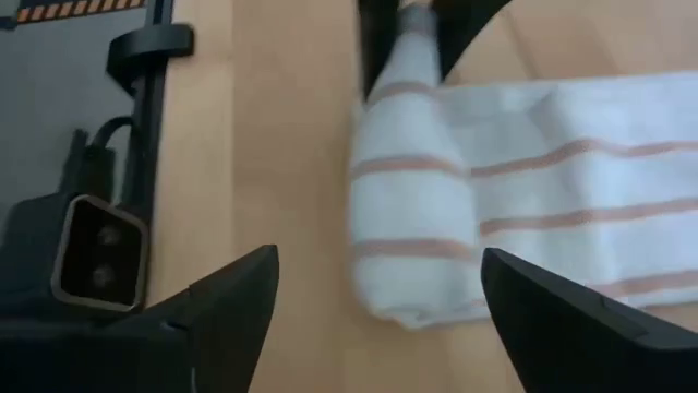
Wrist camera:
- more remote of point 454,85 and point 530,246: point 454,85
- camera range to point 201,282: 7.8 cm
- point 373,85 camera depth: 14.8 cm
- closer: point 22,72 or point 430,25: point 430,25
